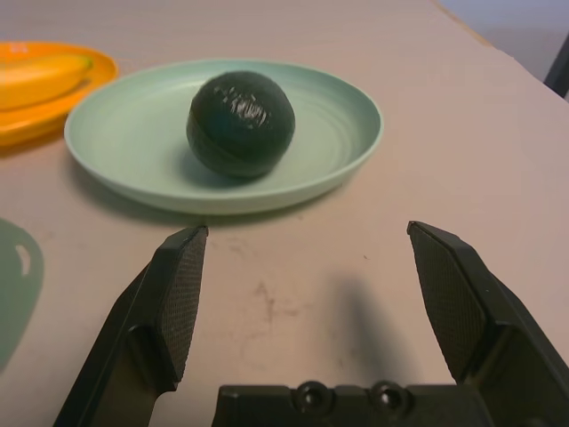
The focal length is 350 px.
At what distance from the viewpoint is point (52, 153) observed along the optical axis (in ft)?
0.718

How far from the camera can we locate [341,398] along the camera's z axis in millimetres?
60

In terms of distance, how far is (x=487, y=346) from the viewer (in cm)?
8.0

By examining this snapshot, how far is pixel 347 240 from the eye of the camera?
16.8 cm

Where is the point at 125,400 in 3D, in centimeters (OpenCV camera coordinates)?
(-3.2, 3.9, 7.2)

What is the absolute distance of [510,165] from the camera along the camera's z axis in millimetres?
214

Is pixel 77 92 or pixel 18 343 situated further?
pixel 77 92

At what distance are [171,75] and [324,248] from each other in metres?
0.184

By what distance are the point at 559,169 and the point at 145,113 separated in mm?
269

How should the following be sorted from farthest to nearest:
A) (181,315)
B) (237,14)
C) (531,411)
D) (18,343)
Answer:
1. (237,14)
2. (18,343)
3. (181,315)
4. (531,411)

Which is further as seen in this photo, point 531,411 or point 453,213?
point 453,213

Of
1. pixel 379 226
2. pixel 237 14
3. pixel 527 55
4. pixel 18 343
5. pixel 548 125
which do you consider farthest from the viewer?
pixel 527 55

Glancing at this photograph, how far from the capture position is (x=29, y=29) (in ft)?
1.349

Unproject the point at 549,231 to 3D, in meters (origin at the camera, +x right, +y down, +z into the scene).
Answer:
(0.137, 0.010, 0.175)

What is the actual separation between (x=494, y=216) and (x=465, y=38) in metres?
0.313

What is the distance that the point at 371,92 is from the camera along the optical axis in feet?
0.933

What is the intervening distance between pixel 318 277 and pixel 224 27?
379mm

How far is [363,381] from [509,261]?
94mm

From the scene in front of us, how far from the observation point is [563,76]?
0.872 m

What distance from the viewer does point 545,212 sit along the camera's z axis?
18.5 cm

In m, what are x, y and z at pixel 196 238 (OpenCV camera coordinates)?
(-0.027, 0.008, 0.113)

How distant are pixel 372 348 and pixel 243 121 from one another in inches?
4.39

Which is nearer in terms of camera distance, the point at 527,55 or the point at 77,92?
the point at 77,92
